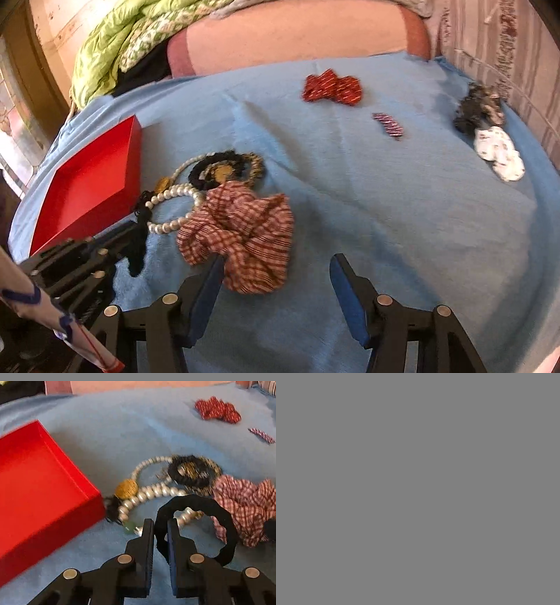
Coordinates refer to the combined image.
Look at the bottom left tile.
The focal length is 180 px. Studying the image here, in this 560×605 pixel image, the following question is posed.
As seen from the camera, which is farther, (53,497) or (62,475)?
(62,475)

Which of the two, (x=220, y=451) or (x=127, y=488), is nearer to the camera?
(x=127, y=488)

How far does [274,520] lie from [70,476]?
0.727 feet

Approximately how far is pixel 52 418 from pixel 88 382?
221 mm

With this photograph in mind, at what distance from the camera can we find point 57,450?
0.694ft

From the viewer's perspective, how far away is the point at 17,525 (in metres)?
0.16

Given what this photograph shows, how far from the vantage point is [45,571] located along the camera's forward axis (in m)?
0.13

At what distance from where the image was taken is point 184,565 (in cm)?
7.5

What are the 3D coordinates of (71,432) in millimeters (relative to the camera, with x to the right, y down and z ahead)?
(-122, -105, 293)

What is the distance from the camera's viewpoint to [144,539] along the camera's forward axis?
9.6 cm

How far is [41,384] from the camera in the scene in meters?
0.48

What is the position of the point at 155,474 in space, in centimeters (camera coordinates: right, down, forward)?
(2.1, -2.3, 21.4)

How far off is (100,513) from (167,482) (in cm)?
8.4

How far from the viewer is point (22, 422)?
344mm

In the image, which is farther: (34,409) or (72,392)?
(72,392)

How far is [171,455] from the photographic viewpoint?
0.787ft

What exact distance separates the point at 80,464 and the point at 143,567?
18.9cm
